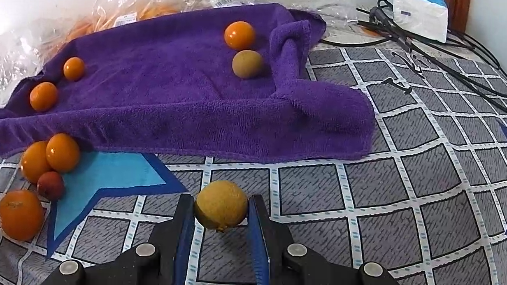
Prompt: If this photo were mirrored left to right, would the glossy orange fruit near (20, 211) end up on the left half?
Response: no

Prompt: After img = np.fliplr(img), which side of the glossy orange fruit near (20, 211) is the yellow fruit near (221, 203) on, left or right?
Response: left

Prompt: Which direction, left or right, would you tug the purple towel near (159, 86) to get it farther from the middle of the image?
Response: left

